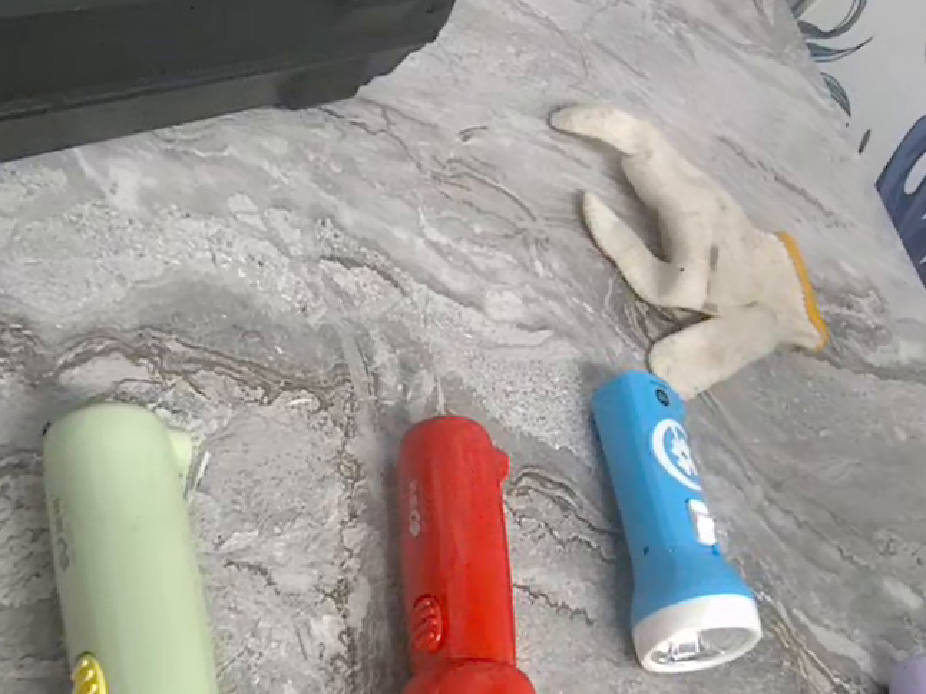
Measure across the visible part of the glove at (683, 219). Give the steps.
Physical size ≈ 13.2 cm
Edges: (638, 119), (749, 365)
Apparent size = √((749 − 638)² + (365 − 119)²) = 270 px
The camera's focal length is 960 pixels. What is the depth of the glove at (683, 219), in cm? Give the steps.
Distance = focal length × physical size / apparent size = 960 × 13.2 / 270 = 46.9 cm
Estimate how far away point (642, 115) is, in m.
0.561
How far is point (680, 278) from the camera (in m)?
0.481
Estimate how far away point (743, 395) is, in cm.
50.6
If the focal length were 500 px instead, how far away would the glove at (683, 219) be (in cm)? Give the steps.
Distance = focal length × physical size / apparent size = 500 × 13.2 / 270 = 24.4 cm
